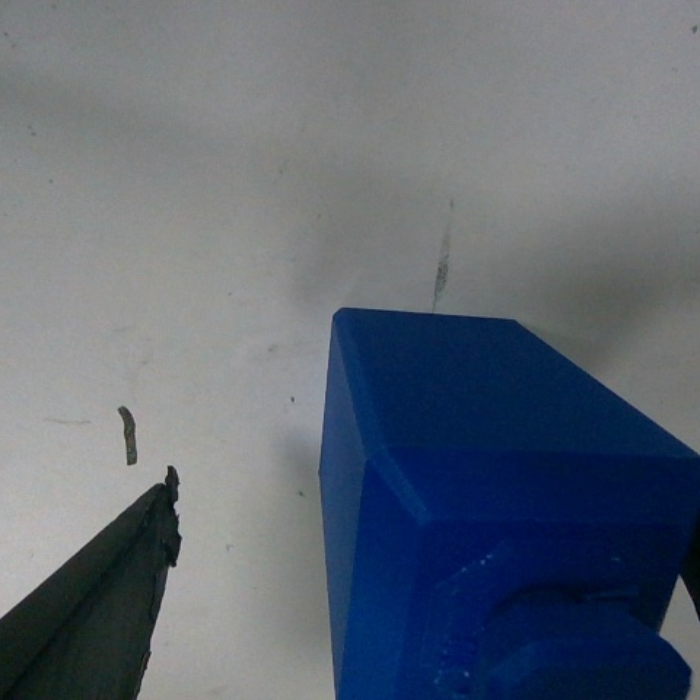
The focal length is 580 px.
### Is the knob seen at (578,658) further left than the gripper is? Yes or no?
No.

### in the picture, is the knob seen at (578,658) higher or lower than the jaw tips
Lower.

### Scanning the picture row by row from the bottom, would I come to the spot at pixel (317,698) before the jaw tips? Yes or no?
Yes.

